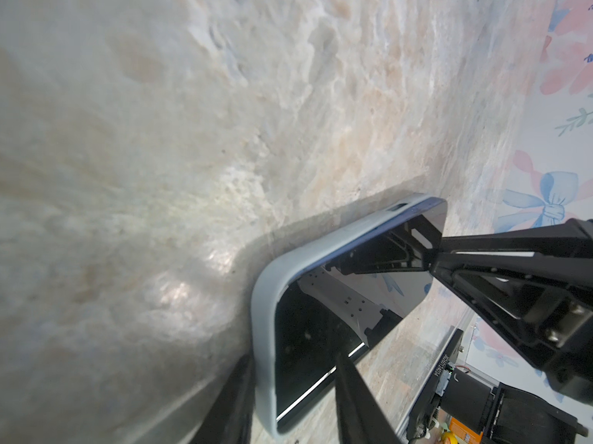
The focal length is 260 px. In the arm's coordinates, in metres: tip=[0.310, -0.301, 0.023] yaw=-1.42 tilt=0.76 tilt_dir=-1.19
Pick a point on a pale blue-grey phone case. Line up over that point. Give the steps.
Pale blue-grey phone case: at (263, 303)
Where the gripper would land: (290, 366)
Gap right in the image ≈ -0.008 m
Gap up in the image ≈ 0.028 m
Image right, in the arm's axes = (cos(yaw), sin(yaw)) = (cos(-1.42), sin(-1.42)) = (0.150, -0.989)
Image up, in the arm's axes = (-sin(yaw), cos(yaw)) = (0.989, 0.150)
Move = gap right · image right + gap up · image up = -0.008 · (0.150, -0.989) + 0.028 · (0.989, 0.150) = (0.026, 0.012) m
Goal = tip + move = (0.310, -0.301) + (0.026, 0.012) = (0.336, -0.289) m
Length of the move = √(0.026² + 0.012²) = 0.029 m
Lined up before the move (within 0.02 m)? 0.029 ≥ 0.02, so no
